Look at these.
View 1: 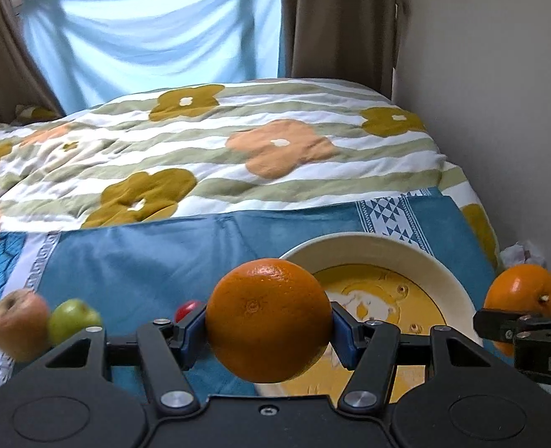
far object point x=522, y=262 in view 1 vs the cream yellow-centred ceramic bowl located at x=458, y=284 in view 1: Point x=522, y=262 in view 1
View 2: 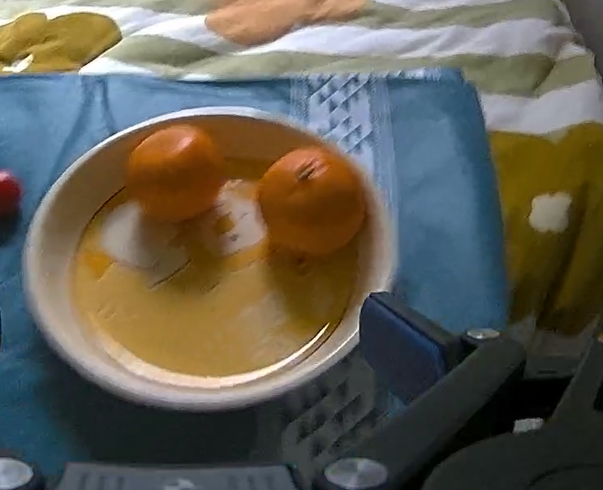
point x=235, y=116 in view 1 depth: 96.2 cm
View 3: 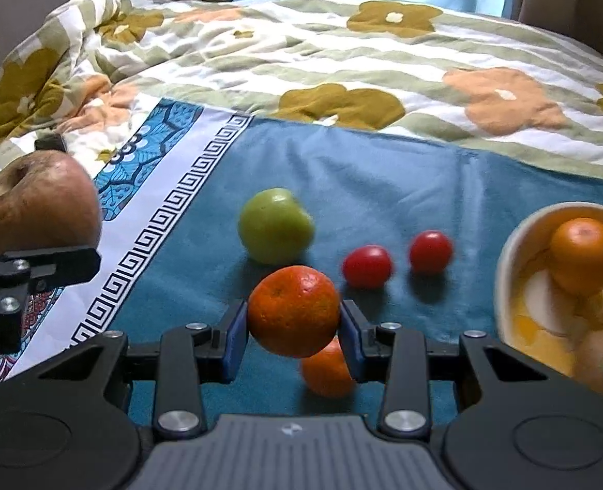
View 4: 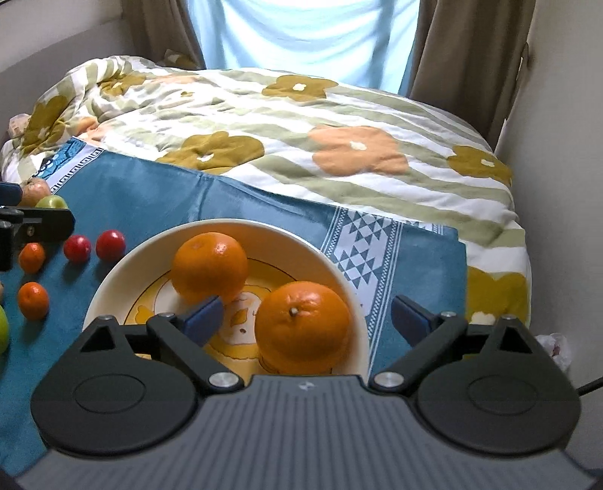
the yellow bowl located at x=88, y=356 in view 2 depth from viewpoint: 28.1 cm
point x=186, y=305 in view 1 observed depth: 25.1 cm
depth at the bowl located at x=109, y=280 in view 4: 17.9 cm
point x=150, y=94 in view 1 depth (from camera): 113.1 cm
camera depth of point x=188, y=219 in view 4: 27.4 cm
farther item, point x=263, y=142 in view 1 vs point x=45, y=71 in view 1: Point x=45, y=71 in view 1
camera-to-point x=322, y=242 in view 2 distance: 32.6 cm
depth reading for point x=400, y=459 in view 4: 3.4 cm
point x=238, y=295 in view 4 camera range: 21.4 cm
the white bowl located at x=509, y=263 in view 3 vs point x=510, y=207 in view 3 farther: Point x=510, y=207 in view 3
